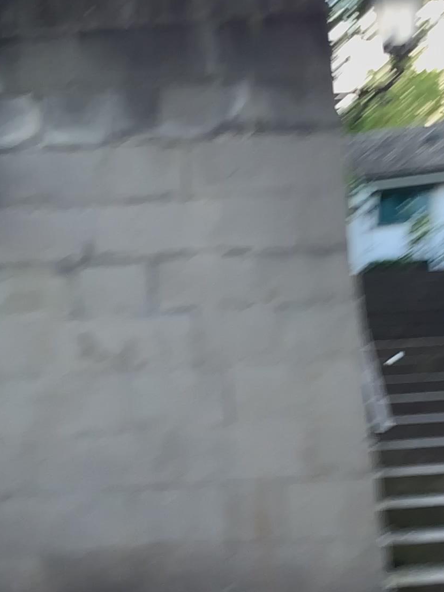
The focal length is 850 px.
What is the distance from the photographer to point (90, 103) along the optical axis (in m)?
4.44

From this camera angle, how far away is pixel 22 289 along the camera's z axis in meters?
4.36

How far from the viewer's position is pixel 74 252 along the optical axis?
436 cm

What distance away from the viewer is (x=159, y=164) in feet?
14.3

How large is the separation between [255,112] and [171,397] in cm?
148

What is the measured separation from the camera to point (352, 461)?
4088mm

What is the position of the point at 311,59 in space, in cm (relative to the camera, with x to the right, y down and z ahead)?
(45, -117, 436)

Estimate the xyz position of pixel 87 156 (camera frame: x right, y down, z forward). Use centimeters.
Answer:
(-67, -70, 441)

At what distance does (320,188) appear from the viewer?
4275mm

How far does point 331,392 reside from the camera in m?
4.14

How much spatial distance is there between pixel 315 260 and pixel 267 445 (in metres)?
0.94

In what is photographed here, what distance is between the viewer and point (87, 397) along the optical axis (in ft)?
14.0

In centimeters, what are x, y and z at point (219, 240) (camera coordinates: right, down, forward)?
(-1, -27, 429)

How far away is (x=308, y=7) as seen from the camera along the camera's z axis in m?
4.39
